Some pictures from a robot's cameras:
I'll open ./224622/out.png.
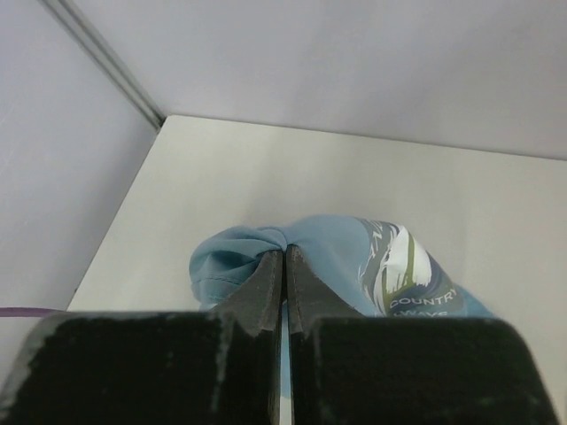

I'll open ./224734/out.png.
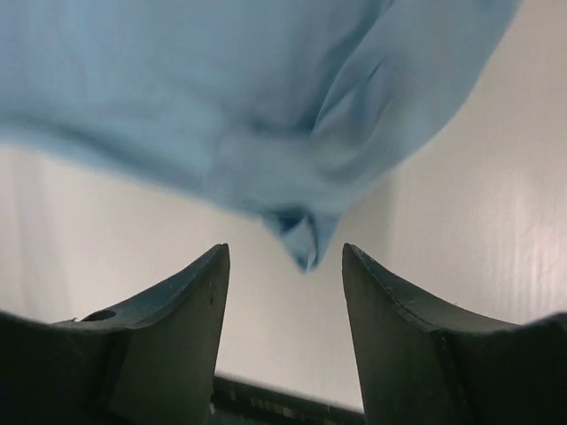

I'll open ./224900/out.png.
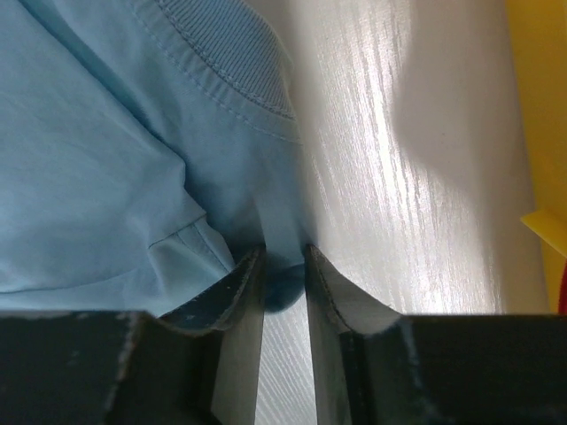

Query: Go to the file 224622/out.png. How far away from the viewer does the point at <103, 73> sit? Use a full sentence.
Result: The range from the camera to the point at <103, 73> is 66.6 cm.
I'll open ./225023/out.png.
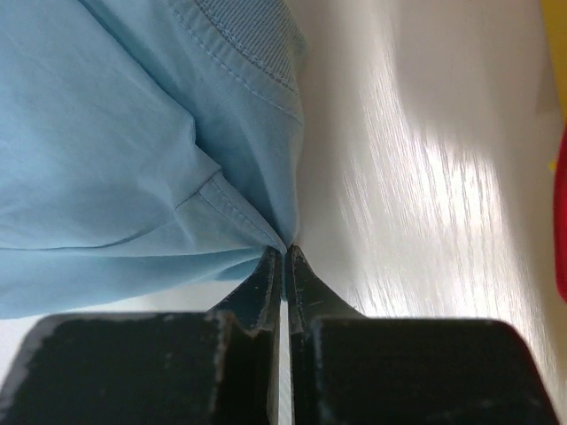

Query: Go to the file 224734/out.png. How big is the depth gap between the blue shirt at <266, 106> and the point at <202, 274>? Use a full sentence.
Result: The range offset of the blue shirt at <266, 106> beyond the point at <202, 274> is 16.8 cm.
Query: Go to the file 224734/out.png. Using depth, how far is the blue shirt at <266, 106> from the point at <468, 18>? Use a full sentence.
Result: The blue shirt at <266, 106> and the point at <468, 18> sit about 14.9 cm from each other.
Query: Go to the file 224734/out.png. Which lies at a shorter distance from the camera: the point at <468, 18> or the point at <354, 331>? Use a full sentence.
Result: Of the two, the point at <468, 18> and the point at <354, 331>, the one nearest the camera is the point at <354, 331>.
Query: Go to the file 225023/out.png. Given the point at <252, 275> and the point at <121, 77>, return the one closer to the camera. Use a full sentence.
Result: Of the two, the point at <252, 275> and the point at <121, 77>, the one nearest the camera is the point at <252, 275>.
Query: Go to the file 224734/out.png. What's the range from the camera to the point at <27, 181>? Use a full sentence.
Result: Relative to the camera, the point at <27, 181> sits at a depth of 41.2 cm.
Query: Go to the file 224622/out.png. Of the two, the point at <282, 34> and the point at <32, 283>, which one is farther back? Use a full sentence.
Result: Between the point at <282, 34> and the point at <32, 283>, the greater distance from the camera belongs to the point at <32, 283>.
